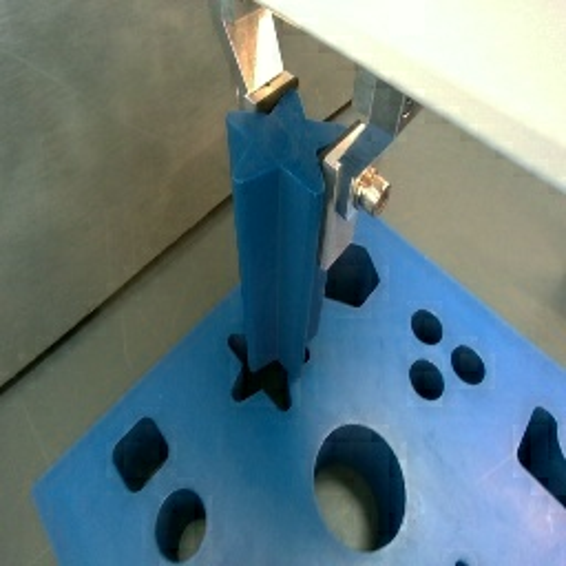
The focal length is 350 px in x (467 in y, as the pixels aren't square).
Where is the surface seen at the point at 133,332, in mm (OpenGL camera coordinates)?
(-106, -26, -257)

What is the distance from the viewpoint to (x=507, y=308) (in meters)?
0.275

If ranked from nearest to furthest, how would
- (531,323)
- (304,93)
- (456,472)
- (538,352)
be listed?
(456,472)
(538,352)
(531,323)
(304,93)

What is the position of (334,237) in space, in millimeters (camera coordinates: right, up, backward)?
(22, 13, -129)

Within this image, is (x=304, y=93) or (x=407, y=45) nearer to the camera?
(x=407, y=45)

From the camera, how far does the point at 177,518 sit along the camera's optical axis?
0.582ft

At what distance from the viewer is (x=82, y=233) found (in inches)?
10.00

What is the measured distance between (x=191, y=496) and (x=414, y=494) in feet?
0.349

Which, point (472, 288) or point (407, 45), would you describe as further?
point (472, 288)

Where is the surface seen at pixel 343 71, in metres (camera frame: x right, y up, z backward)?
(0.077, 0.184, -0.395)

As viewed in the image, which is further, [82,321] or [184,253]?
[184,253]

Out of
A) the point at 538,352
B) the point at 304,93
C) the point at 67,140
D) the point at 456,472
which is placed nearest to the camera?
the point at 456,472

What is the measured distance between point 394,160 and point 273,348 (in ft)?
0.837

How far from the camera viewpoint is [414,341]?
20.0cm

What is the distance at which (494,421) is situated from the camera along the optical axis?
0.179 m

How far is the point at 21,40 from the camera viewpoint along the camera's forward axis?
23.0cm

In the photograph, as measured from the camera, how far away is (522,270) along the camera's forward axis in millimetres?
293

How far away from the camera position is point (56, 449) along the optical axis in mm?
216

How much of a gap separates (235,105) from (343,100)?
0.140 m

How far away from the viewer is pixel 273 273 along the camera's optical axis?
0.144 metres

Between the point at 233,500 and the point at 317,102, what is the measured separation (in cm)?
31.5

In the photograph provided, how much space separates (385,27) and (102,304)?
25.8 cm

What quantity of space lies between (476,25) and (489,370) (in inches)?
6.64
